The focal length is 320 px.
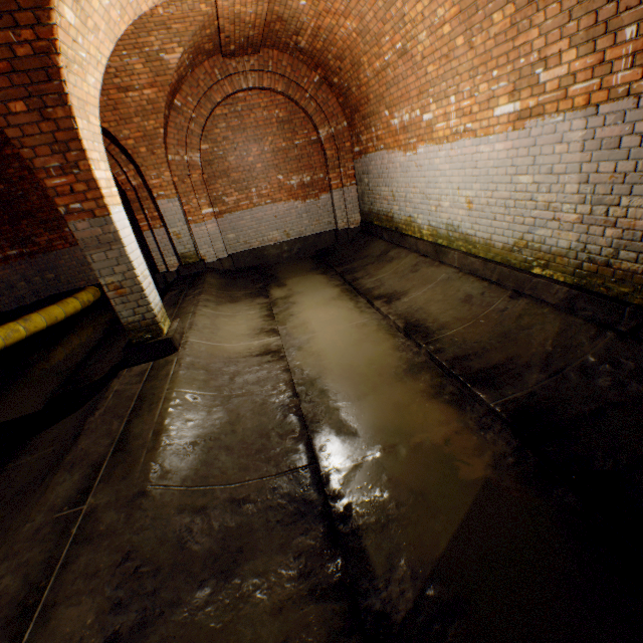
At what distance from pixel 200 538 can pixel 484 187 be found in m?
4.89

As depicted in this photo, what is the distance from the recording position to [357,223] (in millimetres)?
9133

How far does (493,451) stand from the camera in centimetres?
265

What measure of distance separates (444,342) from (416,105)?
3.87 metres

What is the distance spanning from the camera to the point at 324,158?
8672 mm

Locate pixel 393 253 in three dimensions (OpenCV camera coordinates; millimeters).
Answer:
(1526, -1440, 6828)

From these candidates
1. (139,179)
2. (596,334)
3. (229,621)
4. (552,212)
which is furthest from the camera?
(139,179)

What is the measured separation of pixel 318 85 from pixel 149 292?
260 inches

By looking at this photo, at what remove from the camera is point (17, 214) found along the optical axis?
781 centimetres

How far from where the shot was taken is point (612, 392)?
8.70 feet

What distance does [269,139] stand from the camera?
8.20 metres

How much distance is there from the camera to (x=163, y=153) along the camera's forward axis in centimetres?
713

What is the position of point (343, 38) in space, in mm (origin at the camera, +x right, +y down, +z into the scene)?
(378, -4945, 5621)

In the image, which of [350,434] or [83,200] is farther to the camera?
[83,200]

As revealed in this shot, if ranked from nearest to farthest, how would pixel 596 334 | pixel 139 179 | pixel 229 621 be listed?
pixel 229 621 → pixel 596 334 → pixel 139 179

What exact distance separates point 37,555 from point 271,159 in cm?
855

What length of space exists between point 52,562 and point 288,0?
24.5 feet

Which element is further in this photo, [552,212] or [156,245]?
[156,245]

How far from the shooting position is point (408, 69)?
4910 mm

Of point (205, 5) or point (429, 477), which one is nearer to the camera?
point (429, 477)

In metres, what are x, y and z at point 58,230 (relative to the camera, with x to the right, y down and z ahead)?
(-6.65, -2.30, 8.13)

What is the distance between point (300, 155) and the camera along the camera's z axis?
8.51 meters

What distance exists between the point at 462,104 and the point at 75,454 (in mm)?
5834
